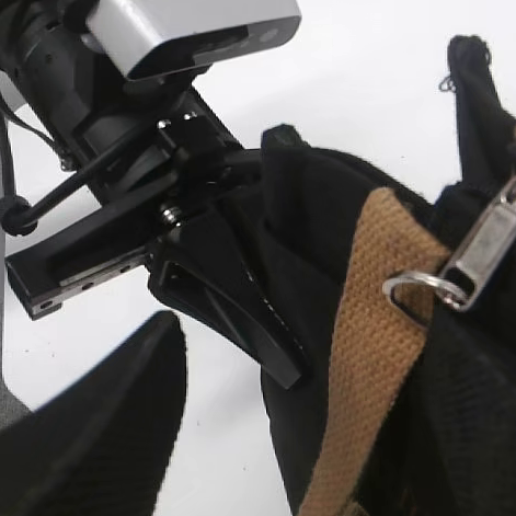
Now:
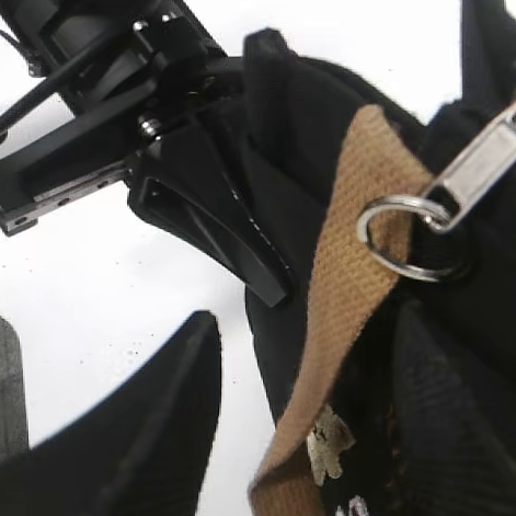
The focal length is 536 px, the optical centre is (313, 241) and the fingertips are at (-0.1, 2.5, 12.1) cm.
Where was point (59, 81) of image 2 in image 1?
[88, 174]
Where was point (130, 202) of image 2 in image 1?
[150, 285]
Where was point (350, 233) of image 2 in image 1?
[368, 306]
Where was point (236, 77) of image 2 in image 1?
[252, 167]
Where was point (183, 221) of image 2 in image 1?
[200, 304]
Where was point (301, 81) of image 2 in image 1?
[315, 169]
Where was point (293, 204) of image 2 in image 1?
[306, 283]
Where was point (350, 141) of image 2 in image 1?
[364, 220]
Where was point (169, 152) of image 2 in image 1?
[188, 238]
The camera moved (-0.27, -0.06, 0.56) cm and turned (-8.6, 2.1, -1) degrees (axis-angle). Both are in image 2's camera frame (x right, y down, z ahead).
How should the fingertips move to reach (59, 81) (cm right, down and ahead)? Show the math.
Match in image 1: (88, 174)
Lens distortion: small
Corrected for the turn = (88, 174) rotated by (8.6, -2.1, 1) degrees = (59, 84)
Disparity in y = 84 - 81 = 3 px, too small to triangulate
Estimated depth ~ 20.3 cm
Right of the camera = (x - centre x) * depth / focal length = (59 - 313) * 20.3 / 536 = -9.6 cm
Down from the camera = (y - centre y) * depth / focal length = (81 - 241) * 20.3 / 536 = -6.1 cm
Offset = (right, down, depth) - fingertips = (-9.6, -6.1, 20.3) - (-0.1, 2.5, 12.1) = (-9.5, -8.6, 8.2) cm
Between the fingers? no
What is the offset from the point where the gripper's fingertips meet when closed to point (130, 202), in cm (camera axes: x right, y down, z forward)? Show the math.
Match in image 1: (150, 285)
Lens distortion: small
Corrected for the turn = (150, 285) rotated by (8.6, -2.1, 1) degrees = (128, 201)
Disparity in x = 128 - 130 = -2 px, too small to triangulate
Estimated depth ~ 22.9 cm
Right of the camera = (x - centre x) * depth / focal length = (130 - 313) * 22.9 / 536 = -7.8 cm
Down from the camera = (y - centre y) * depth / focal length = (202 - 241) * 22.9 / 536 = -1.7 cm
Offset = (right, down, depth) - fingertips = (-7.8, -1.7, 22.9) - (-0.1, 2.5, 12.1) = (-7.7, -4.2, 10.8) cm
Between the fingers? no
